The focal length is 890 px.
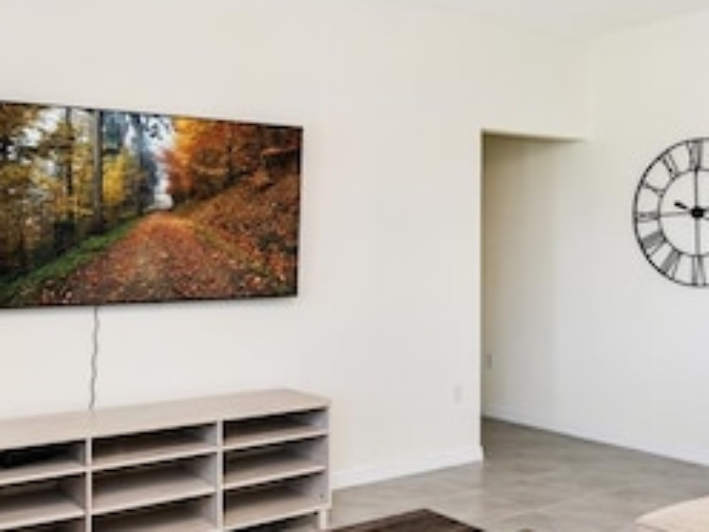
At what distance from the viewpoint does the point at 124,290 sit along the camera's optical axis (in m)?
3.93

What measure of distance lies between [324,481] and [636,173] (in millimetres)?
2956

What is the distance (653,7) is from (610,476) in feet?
8.83

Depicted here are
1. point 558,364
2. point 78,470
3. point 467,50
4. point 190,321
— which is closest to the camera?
point 78,470

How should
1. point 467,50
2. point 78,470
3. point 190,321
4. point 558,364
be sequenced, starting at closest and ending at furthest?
point 78,470 < point 190,321 < point 467,50 < point 558,364

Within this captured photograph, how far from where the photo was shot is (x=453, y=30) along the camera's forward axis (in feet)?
17.0

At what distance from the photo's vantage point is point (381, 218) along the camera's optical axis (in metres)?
4.90

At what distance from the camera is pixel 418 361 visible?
5.07 metres

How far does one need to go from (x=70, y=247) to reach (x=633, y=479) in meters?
3.27

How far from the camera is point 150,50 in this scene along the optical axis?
407 centimetres

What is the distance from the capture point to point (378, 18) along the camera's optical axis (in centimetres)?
485

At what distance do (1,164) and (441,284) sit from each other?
8.42ft

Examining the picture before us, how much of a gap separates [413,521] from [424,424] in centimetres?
236

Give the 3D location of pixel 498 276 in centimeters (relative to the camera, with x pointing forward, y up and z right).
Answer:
(670, -7, 108)

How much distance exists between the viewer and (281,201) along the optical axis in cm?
440

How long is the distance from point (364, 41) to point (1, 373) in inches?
99.5

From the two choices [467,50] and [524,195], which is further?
[524,195]

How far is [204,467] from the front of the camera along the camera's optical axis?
3892 millimetres

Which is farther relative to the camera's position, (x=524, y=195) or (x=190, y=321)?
(x=524, y=195)

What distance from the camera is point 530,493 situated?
4667 mm

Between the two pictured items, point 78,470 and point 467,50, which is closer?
point 78,470

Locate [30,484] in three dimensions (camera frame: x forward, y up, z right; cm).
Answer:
(367, -91, -135)

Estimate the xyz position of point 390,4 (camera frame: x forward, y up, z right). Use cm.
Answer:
(489, 145, 19)
